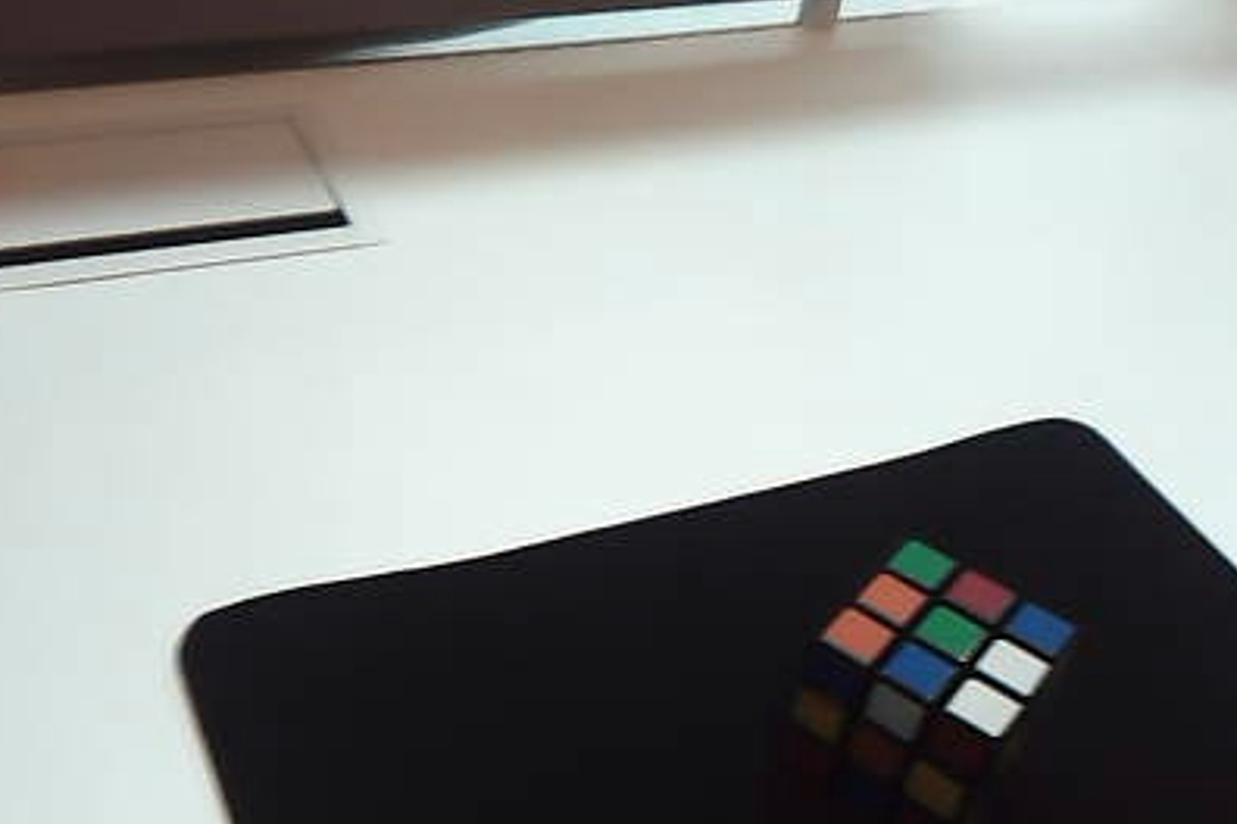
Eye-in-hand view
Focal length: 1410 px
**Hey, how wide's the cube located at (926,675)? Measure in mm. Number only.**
60

